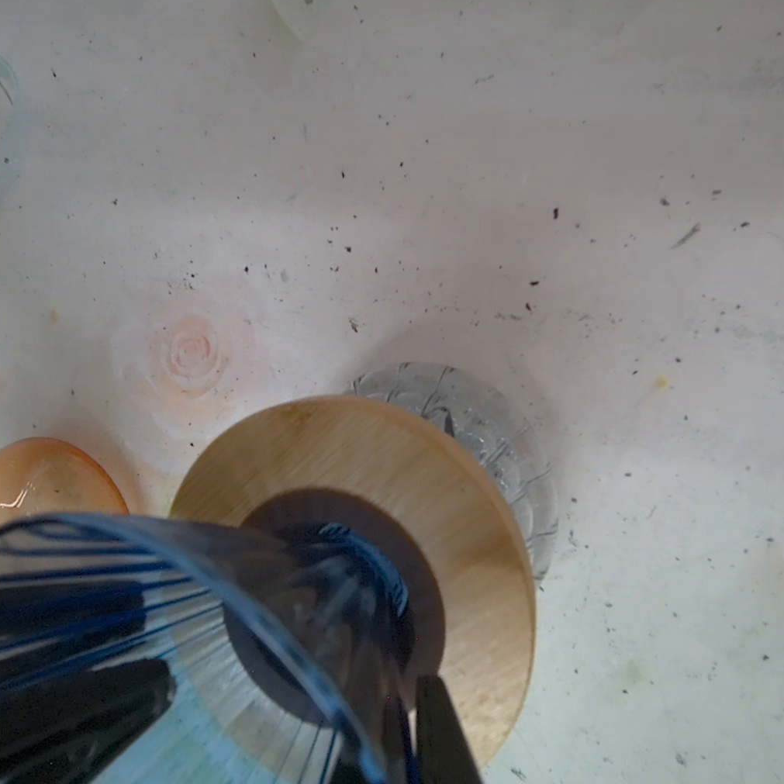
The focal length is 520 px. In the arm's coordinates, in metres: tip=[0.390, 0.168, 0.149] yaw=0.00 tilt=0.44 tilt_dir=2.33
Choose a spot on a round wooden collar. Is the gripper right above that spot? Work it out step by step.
Round wooden collar: at (320, 460)
Where the gripper would land: (434, 621)
Gap right in the picture ~ -0.028 m
Gap up in the picture ~ 0.034 m
Picture right, in the arm's axes = (cos(yaw), sin(yaw)) = (cos(0.00), sin(0.00)) = (1.000, 0.000)
Picture up, in the arm's axes = (-sin(yaw), cos(yaw)) = (0.000, 1.000)
Move = gap right * picture right + gap up * picture up = -0.028 * (1.000, 0.000) + 0.034 * (0.000, 1.000) = (-0.028, 0.034) m
Target = tip + move = (0.390, 0.168) + (-0.028, 0.034) = (0.362, 0.202) m
Length of the move = sqrt((-0.028)**2 + 0.034**2) = 0.044 m
Lined up (within 0.02 m)? 0.044 >= 0.02, so no
